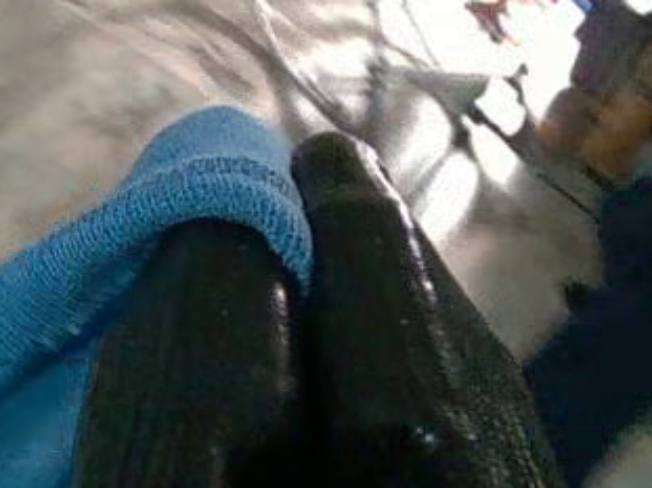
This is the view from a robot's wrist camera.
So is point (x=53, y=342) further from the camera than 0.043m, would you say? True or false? true
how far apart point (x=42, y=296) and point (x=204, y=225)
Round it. 0.02m
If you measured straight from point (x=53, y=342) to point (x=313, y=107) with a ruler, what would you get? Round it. 1.51m
